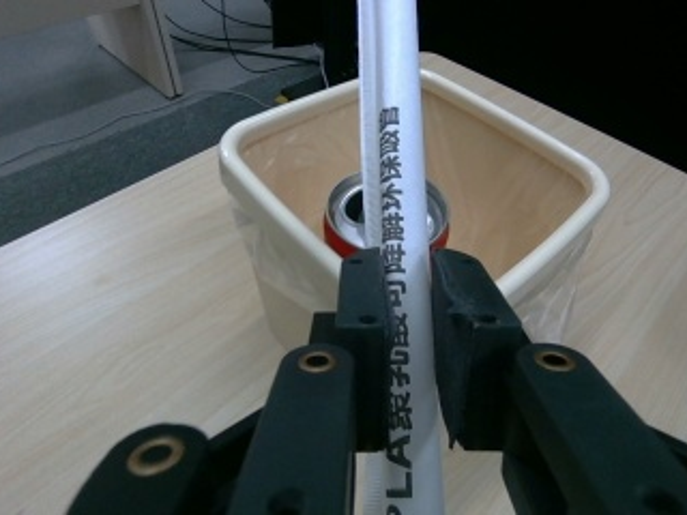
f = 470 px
Camera distance of the cream square tub near (559, 170)?
Answer: Relative to the camera, the cream square tub near (559, 170) sits at a depth of 25.2 cm.
How much distance separates the camera from the spot at (159, 43)?
Answer: The spot at (159, 43) sits 155.7 cm from the camera.
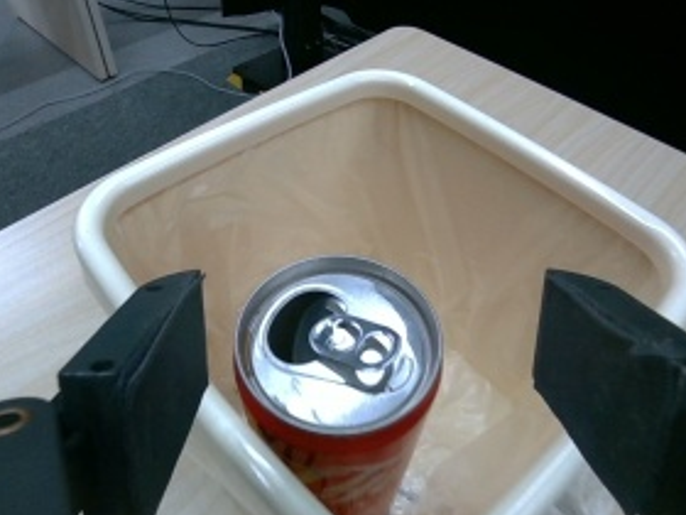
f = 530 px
Camera distance of the cream square bin near (552, 160)?
Answer: Relative to the camera, the cream square bin near (552, 160) sits at a depth of 20.0 cm.
How much distance separates the camera from the red drink can near (341, 354)?
Answer: The red drink can near (341, 354) sits 13.8 cm from the camera.
